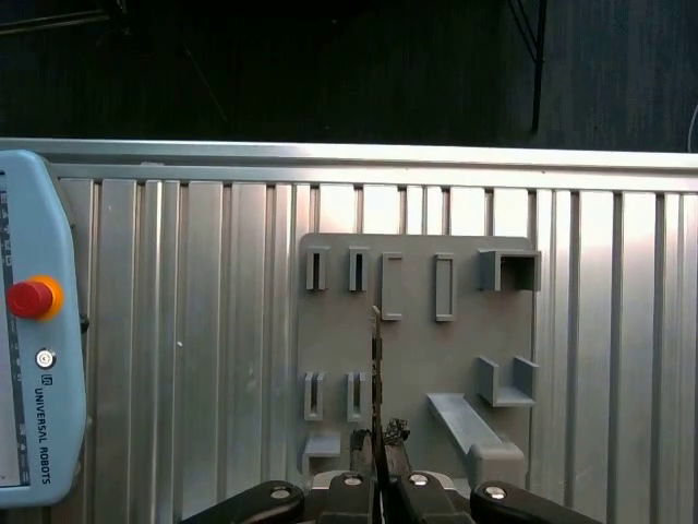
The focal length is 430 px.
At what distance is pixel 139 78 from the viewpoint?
120.6 centimetres

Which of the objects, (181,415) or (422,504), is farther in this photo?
(181,415)

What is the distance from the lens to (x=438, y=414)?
1.129 ft

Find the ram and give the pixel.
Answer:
(376,360)

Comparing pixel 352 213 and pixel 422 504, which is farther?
pixel 352 213

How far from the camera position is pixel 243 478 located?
1.273 feet

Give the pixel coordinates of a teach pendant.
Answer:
(33, 360)

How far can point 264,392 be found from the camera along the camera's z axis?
0.389m

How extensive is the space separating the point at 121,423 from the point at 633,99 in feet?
4.723

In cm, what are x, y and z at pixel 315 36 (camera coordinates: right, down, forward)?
(-8.9, -65.0, 120.9)

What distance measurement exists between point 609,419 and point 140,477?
1.411 feet

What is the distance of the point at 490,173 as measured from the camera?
1.289 ft

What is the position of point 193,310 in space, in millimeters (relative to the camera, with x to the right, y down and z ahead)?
(-139, 39, 389)

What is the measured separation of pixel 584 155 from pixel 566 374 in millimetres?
200

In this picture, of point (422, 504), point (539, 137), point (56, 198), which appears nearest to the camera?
point (422, 504)

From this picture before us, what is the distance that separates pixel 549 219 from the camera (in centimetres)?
39.2

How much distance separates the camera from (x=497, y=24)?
1.211 m

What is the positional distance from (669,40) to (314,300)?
4.695ft

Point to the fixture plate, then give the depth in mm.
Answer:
(414,349), 384 mm

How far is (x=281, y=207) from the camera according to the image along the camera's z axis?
0.391m
